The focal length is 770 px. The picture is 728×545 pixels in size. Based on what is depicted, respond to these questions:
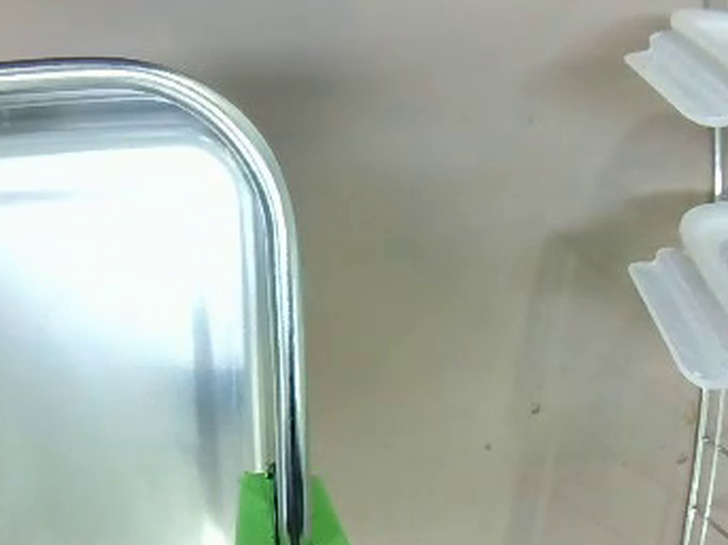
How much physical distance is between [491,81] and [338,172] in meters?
0.070

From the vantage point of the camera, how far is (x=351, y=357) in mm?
314

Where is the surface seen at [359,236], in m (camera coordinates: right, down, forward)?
(-0.001, -0.014, 0.305)

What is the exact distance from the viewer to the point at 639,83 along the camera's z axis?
289 millimetres

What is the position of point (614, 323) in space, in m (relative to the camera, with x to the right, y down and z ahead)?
(0.103, 0.020, 0.305)

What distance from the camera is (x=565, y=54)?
0.288 m

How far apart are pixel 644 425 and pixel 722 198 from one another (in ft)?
0.324

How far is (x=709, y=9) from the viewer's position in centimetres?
28.1

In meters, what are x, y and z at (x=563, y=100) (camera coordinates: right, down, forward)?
(0.079, -0.066, 0.291)

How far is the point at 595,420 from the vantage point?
31.3 cm

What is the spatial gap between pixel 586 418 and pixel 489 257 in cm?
8.0

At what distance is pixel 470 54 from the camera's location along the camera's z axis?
0.290 metres

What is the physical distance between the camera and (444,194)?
30.0cm

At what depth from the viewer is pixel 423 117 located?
296 mm

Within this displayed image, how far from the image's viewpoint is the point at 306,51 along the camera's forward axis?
294mm

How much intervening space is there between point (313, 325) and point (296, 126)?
0.263 feet

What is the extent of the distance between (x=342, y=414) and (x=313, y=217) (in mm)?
83

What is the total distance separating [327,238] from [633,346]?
5.23 inches
